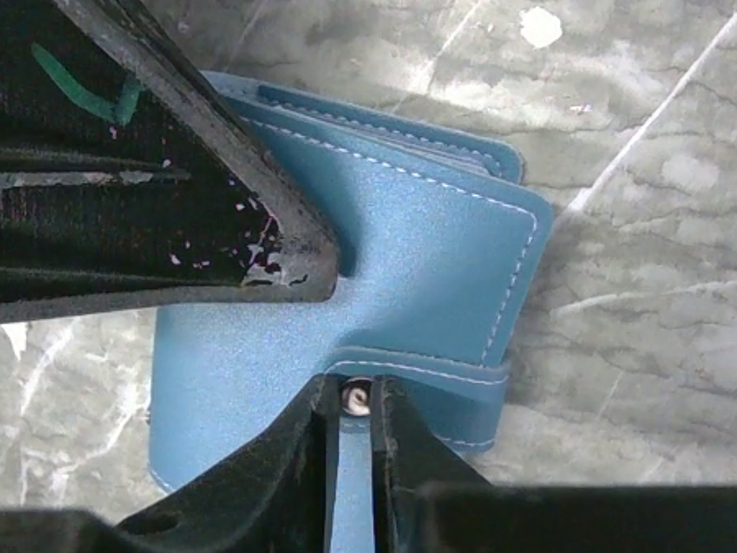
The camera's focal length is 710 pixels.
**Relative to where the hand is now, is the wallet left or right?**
right

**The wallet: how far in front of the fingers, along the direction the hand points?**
approx. 1.7 cm

